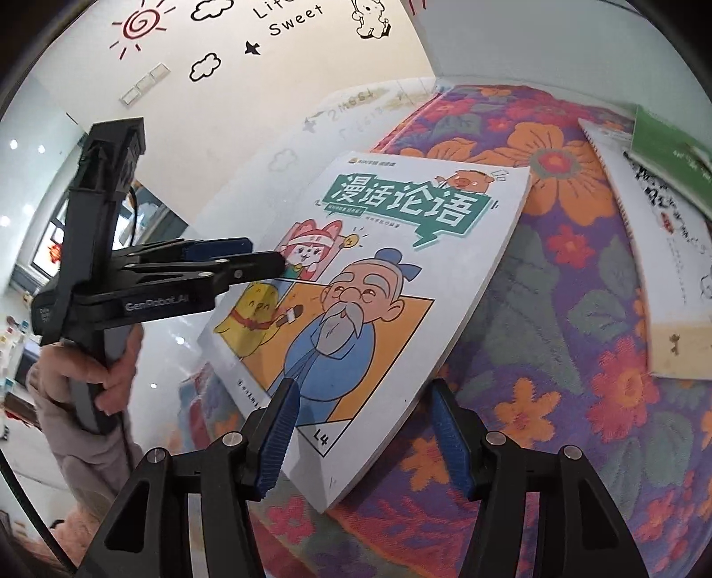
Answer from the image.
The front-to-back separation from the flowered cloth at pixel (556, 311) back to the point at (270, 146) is 13 in.
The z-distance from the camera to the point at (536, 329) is 4 in.
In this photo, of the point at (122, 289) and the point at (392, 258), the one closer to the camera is the point at (122, 289).
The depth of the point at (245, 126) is 41 in.
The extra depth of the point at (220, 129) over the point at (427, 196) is 32 in.
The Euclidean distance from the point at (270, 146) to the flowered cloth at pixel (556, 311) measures 21 in.
